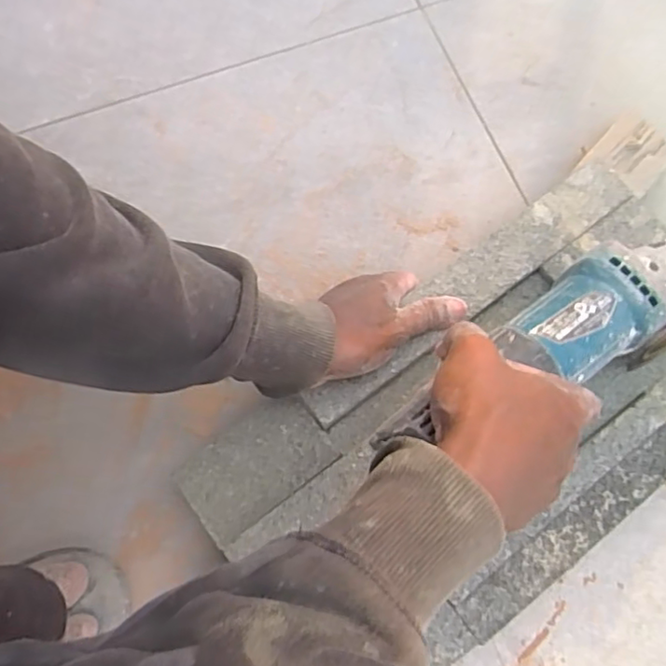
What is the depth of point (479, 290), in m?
0.440
